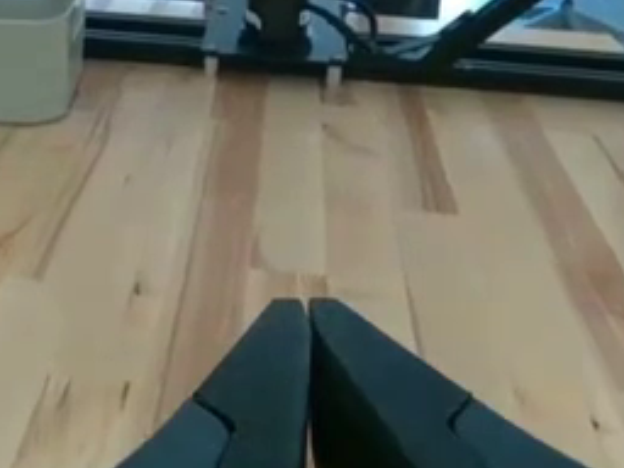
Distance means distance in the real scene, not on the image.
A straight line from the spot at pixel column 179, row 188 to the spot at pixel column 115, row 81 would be 18 cm long.
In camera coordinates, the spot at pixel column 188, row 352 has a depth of 39 cm.
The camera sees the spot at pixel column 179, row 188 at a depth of 52 cm.
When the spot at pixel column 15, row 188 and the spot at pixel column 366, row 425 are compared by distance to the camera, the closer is the spot at pixel column 366, row 425.
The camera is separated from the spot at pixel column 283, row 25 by 68 cm.
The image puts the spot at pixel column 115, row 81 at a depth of 65 cm.
